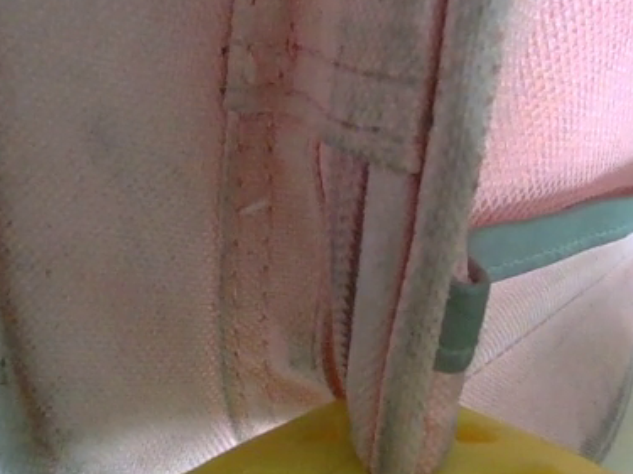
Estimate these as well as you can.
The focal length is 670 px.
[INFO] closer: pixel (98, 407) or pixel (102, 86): Pixel (102, 86).
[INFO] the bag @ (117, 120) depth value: 8.4 cm.
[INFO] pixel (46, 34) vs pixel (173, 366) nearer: Pixel (46, 34).
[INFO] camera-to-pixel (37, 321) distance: 9.3 cm.
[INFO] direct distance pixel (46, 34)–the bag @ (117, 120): 1.3 cm.
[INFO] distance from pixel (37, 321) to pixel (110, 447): 2.4 cm.
